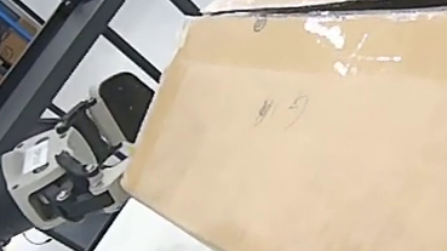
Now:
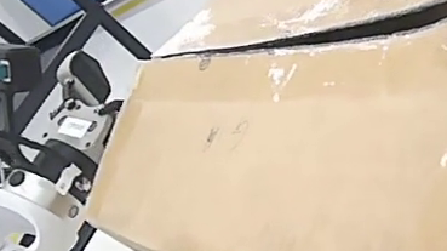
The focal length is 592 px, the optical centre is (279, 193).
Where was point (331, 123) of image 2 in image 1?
[409, 107]
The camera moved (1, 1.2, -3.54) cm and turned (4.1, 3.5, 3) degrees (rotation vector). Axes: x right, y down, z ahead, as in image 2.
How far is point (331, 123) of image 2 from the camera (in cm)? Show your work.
In image 1: (409, 107)
Lens distortion: small
Corrected for the turn = (409, 107) rotated by (-4.1, -3.5, -3) degrees = (367, 145)
Disparity in x = 367 - 331 = 36 px
Pixels from centre = 367 - 279 = 88 px
Depth = (focal length * move right - pixels from centre * move ahead) / disparity = (592 * 1 - 88 * (-3.54)) / 36 = (592 - (-311.52)) / 36 = 903.52 / 36 = 25.1 cm
